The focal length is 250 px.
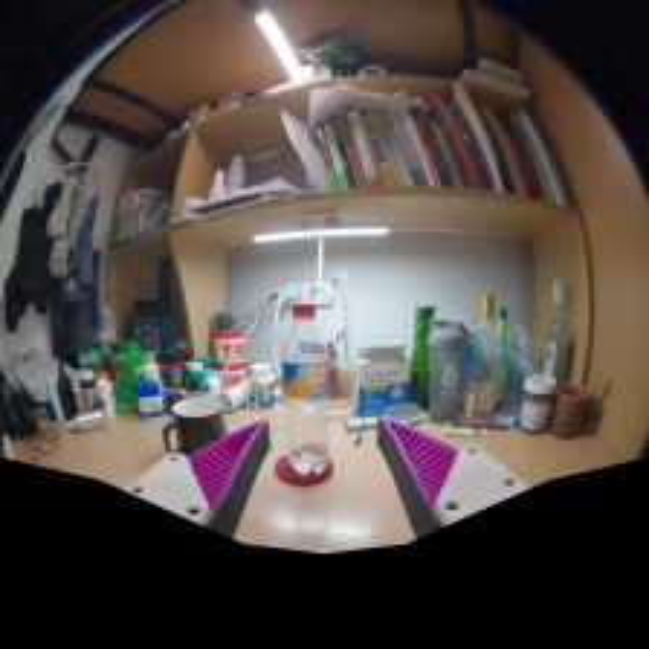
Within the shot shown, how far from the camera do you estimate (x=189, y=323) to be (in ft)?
2.142

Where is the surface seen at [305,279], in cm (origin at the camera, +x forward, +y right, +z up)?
(84.7, -6.9, 14.7)

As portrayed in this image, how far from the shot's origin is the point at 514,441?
0.346m

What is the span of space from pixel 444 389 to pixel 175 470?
52.5cm

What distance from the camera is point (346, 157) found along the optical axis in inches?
18.55

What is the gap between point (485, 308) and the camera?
0.466 metres

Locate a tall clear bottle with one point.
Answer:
(311, 349)

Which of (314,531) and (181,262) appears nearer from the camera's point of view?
(314,531)

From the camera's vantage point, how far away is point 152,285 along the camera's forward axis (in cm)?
86.8

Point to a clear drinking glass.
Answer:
(305, 436)

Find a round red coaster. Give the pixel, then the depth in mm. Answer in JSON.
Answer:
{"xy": [305, 479], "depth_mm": 314}

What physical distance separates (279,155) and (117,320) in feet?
2.994

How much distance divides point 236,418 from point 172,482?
0.524 m

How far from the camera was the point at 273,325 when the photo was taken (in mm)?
854

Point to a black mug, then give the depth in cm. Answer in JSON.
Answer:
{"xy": [195, 424], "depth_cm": 32.3}

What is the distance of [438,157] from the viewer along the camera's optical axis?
0.422 m

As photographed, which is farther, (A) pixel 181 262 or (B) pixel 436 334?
(A) pixel 181 262

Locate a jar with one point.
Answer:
[537, 404]

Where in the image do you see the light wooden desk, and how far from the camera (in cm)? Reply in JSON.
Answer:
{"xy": [320, 517], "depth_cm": 24.1}

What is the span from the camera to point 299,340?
1.020 feet

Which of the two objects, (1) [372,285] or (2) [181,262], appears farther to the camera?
(1) [372,285]

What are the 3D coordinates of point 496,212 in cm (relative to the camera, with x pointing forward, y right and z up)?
(42.2, 37.7, 24.3)

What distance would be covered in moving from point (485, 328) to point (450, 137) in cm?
44.4
